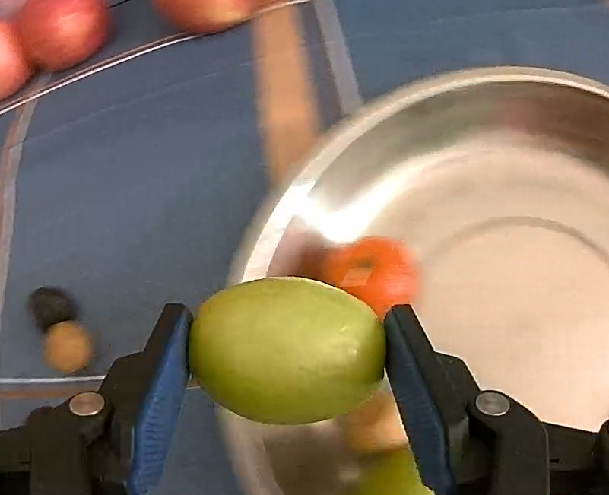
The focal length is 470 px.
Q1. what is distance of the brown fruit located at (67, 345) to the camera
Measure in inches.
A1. 7.9

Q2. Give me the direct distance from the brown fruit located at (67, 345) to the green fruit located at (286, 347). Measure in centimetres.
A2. 14.8

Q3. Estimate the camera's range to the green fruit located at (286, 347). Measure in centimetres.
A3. 10.3

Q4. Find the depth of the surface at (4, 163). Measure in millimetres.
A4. 288

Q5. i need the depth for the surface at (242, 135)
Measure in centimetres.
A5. 23.6

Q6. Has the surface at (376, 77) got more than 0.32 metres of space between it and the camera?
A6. Nope

